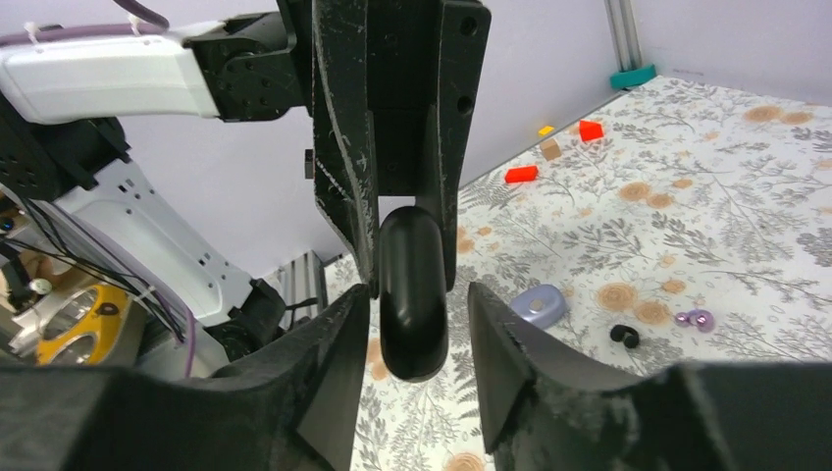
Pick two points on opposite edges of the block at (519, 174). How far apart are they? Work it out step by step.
Physical span ≈ 5.2 cm
Edges: (505, 176), (537, 172)
Span in the image = √((537 - 505)² + (176 - 172)²) = 32 px
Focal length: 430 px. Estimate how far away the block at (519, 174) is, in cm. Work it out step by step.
Depth = focal length · physical span / span in the image = 430 · 5.2 / 32 = 69.9 cm
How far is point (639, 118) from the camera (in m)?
0.688
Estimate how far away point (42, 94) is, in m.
0.323
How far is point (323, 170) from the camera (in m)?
0.208
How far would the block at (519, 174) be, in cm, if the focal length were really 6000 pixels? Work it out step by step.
Depth = focal length · physical span / span in the image = 6000 · 5.2 / 32 = 975.0 cm
